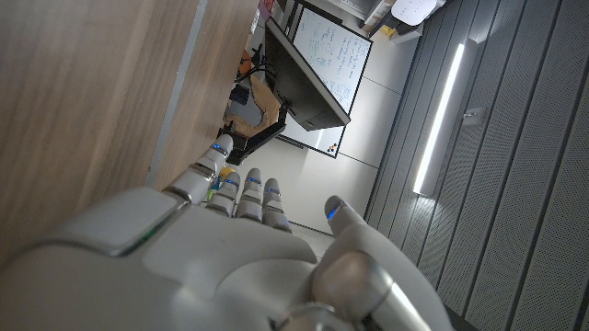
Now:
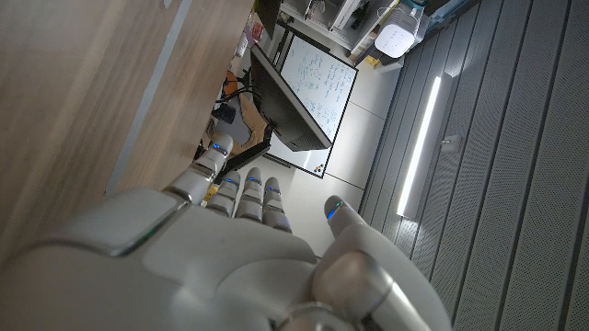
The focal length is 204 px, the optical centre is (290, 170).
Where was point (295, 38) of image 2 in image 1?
[306, 10]
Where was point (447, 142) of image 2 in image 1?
[469, 115]
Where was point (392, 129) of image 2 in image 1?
[409, 104]
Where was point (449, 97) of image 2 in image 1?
[473, 66]
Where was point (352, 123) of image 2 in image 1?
[365, 100]
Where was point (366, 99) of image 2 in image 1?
[381, 73]
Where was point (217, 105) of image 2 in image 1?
[234, 85]
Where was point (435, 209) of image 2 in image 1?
[454, 185]
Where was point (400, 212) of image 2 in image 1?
[417, 190]
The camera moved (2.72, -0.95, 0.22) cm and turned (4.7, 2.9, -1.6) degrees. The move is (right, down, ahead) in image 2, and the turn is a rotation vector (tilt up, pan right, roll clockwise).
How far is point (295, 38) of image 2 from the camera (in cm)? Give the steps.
Match in image 1: (306, 10)
Lens distortion: small, but non-square pixels can throw off triangulation
Estimated depth ≈ 212.1 cm
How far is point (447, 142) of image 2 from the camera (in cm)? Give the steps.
Match in image 1: (469, 115)
Lens distortion: small
Corrected for the turn = (469, 115) rotated by (-4.7, -2.9, 1.6) degrees = (450, 139)
Parallax in x = 450 - 447 = 3 px, too small to triangulate
Estimated depth ≈ 168.1 cm
